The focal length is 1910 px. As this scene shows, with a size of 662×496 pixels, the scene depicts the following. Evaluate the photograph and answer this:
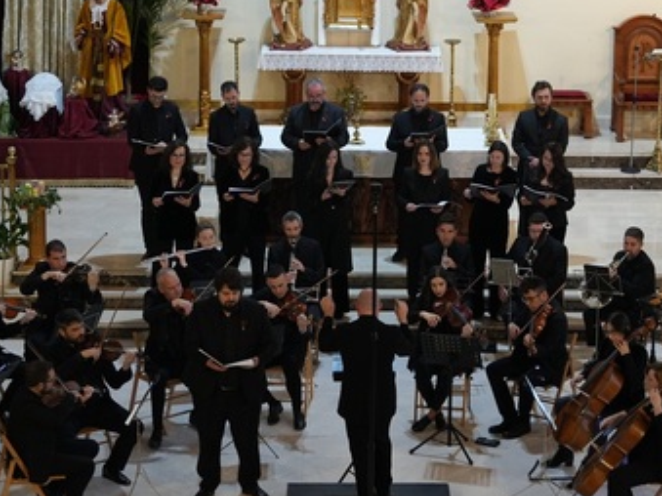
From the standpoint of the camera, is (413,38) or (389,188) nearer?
(389,188)

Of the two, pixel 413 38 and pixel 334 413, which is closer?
pixel 334 413

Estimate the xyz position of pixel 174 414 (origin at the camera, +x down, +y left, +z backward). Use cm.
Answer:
(111, 104, -1274)

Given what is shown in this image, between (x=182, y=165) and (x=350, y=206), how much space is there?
1423 millimetres

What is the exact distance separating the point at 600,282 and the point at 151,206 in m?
4.10

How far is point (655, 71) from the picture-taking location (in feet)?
66.2

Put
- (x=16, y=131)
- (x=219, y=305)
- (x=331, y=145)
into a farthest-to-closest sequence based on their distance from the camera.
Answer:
(x=16, y=131), (x=331, y=145), (x=219, y=305)

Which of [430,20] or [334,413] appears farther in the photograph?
[430,20]

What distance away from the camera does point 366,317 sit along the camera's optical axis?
10865 millimetres

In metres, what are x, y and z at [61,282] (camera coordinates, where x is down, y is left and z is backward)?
(0.23, 1.80, -12.78)

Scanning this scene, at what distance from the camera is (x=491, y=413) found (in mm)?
12973

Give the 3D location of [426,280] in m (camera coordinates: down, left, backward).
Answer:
(0.22, -0.64, -12.73)

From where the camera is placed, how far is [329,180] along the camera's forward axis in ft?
47.6

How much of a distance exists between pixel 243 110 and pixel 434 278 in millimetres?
3361

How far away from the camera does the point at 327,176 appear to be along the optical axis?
14.5 meters

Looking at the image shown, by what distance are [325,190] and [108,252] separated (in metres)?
2.38

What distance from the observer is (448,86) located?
20584 millimetres

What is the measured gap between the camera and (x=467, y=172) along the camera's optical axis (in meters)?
16.0

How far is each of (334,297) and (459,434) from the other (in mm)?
2636

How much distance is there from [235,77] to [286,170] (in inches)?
183

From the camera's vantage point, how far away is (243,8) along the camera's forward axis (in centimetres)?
2046

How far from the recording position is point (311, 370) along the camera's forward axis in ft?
42.4

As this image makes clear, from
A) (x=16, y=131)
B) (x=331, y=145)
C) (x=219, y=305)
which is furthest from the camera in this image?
(x=16, y=131)
